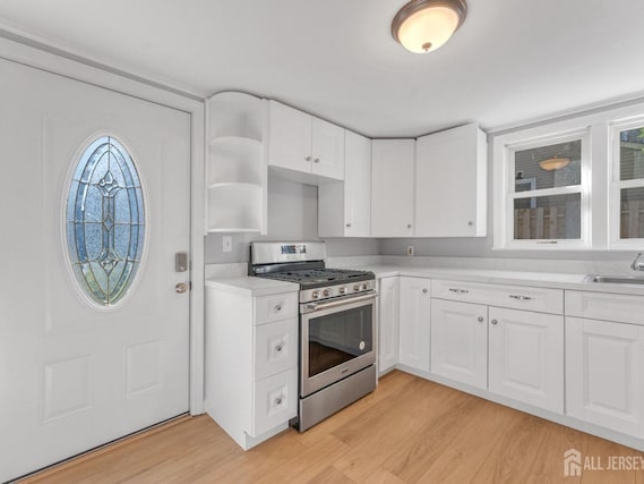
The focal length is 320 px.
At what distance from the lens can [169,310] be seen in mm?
2068

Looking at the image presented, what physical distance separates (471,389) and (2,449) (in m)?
2.84

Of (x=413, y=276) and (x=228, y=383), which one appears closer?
(x=228, y=383)

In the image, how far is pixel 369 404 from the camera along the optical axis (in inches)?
91.6

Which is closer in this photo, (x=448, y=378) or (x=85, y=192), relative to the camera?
(x=85, y=192)

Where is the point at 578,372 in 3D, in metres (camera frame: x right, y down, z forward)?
(1.58, 0.80, 1.97)

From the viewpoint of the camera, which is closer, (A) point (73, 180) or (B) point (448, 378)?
(A) point (73, 180)

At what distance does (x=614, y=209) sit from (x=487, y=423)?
6.08ft

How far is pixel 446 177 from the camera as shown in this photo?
2.88 m

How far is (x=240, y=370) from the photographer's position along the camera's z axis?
1.90m

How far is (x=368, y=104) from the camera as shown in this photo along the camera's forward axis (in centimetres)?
239

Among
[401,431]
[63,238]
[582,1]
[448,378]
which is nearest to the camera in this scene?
[582,1]

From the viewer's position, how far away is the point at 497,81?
80.1 inches

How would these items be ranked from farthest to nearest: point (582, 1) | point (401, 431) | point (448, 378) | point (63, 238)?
point (448, 378), point (401, 431), point (63, 238), point (582, 1)

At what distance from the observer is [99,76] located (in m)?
1.77

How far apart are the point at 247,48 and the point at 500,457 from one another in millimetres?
2597

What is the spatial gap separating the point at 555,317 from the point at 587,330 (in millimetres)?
169

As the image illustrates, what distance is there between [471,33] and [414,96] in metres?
0.71

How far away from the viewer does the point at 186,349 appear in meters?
2.15

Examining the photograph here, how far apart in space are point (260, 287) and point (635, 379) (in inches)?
85.8

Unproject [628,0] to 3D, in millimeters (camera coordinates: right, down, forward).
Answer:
(1287, -1012, 1345)

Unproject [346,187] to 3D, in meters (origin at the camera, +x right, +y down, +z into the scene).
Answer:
(0.22, -0.49, 2.86)

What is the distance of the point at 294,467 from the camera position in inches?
66.2
